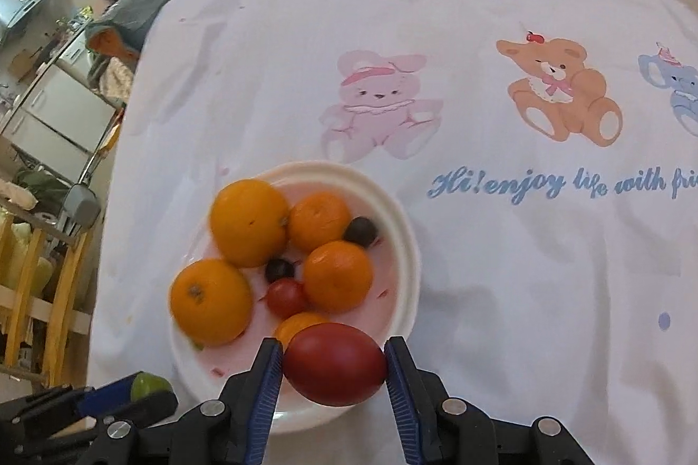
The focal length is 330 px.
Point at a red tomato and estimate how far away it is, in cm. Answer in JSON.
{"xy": [333, 364], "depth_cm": 11.3}
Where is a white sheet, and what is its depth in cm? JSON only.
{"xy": [611, 314], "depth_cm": 13.4}
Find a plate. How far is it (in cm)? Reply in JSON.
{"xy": [386, 314], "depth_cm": 19.5}
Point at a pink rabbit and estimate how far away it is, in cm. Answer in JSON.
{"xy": [379, 112], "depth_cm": 25.6}
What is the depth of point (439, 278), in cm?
18.8
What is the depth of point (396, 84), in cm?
25.9
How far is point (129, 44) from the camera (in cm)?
33.7
